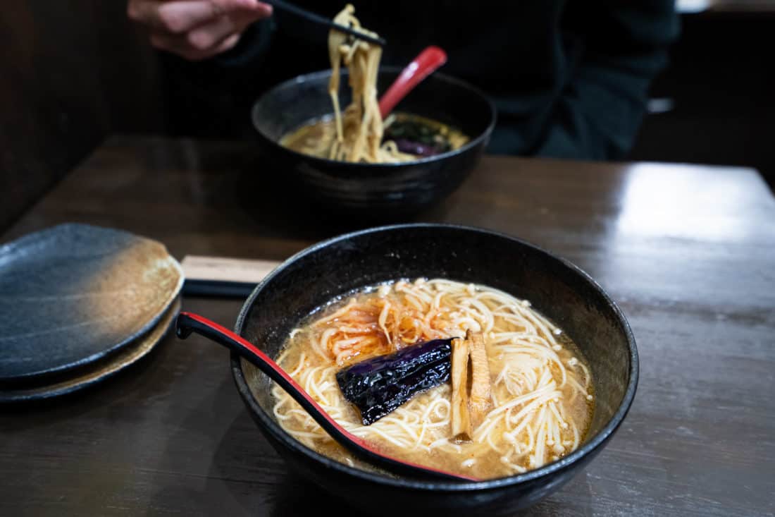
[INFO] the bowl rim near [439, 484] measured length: 19 centimeters
